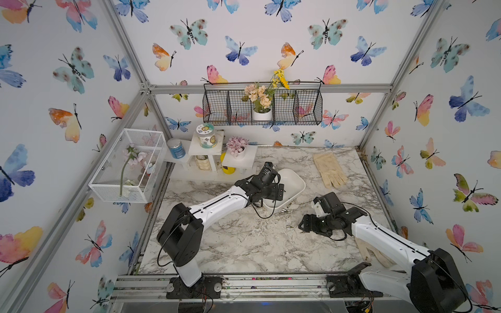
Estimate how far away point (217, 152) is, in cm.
89.7
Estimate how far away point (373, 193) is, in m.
1.029
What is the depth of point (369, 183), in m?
1.067
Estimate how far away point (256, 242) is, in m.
0.870
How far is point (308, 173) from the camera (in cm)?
111.3
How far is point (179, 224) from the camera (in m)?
0.513
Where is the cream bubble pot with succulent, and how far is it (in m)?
(203, 161), 1.052 m
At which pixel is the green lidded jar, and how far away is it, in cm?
(207, 137), 86.2 cm
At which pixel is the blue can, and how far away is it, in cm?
(177, 150), 92.1 cm
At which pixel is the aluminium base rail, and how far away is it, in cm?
(275, 286), 76.4 cm
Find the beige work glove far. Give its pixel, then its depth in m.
(330, 172), 1.100 m
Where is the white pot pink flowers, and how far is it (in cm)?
(237, 145), 88.5 cm
